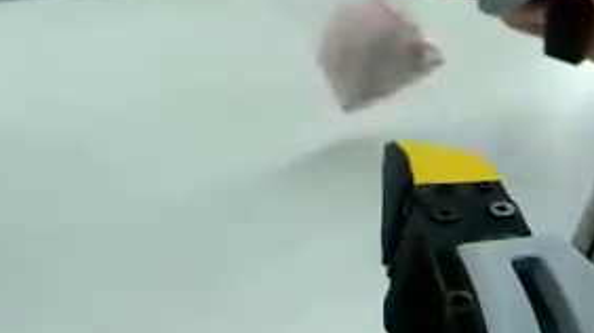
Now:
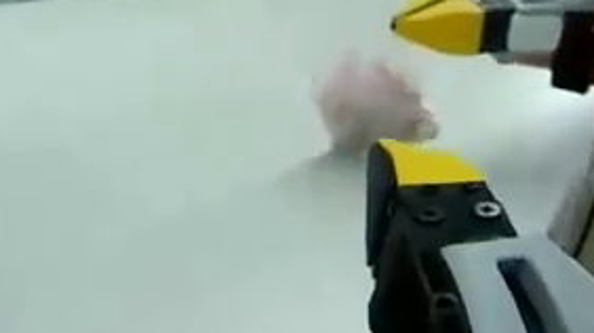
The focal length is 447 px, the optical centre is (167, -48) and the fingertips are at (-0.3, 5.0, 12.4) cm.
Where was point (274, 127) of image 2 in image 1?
[285, 123]
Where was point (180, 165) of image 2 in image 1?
[197, 160]
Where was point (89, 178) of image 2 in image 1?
[106, 172]
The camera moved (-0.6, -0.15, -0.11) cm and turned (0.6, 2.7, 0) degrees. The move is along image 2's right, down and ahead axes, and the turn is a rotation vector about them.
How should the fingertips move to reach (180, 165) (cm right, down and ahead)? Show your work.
Match in image 1: (197, 160)
Lens distortion: too large to triangulate
Depth by eye ≈ 27.1 cm
Right of the camera ≈ 0.8 cm
Down from the camera ≈ 14.0 cm
From the fingertips = (right, down, depth) − fingertips = (0.8, 14.0, 27.1) − (-0.3, 5.0, 12.4) = (1.1, 9.0, 14.7) cm
Between the fingers? no
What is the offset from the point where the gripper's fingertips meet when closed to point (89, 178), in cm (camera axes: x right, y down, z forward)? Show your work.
Match in image 1: (106, 172)
Lens distortion: too large to triangulate
Depth by eye ≈ 25.8 cm
Right of the camera ≈ -5.0 cm
Down from the camera ≈ 14.5 cm
From the fingertips = (right, down, depth) − fingertips = (-5.0, 14.5, 25.8) − (-0.3, 5.0, 12.4) = (-4.7, 9.5, 13.4) cm
Between the fingers? no
